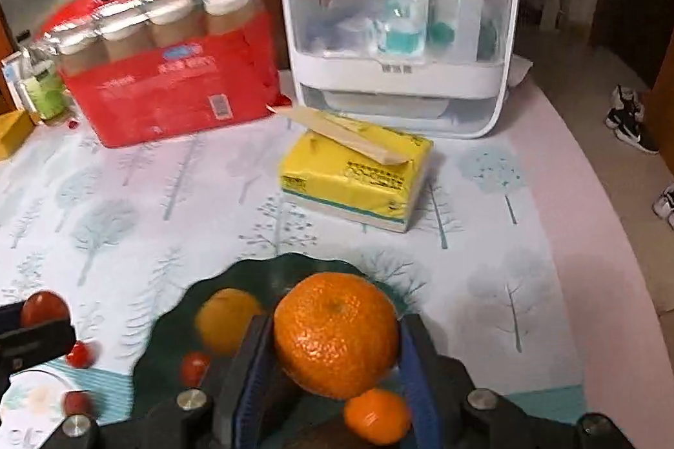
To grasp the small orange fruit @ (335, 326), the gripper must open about 3 centimeters.
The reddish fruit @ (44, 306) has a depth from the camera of 15 centimeters.
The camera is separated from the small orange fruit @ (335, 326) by 10 centimeters.
